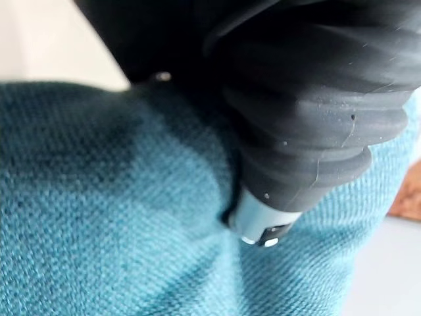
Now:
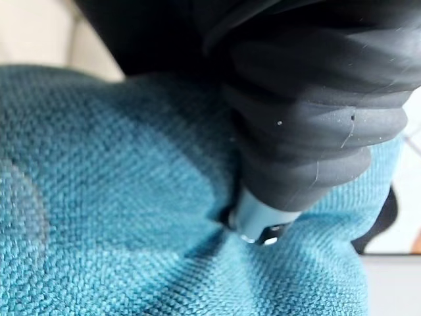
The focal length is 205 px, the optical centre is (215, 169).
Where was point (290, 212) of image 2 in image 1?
on the gripper
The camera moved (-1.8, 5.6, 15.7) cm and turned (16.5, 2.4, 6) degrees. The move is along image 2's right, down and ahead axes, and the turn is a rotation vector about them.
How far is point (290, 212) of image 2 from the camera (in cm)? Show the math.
Match in image 1: it moves with the camera, so can't triangulate
Estimated depth ≈ 6.6 cm
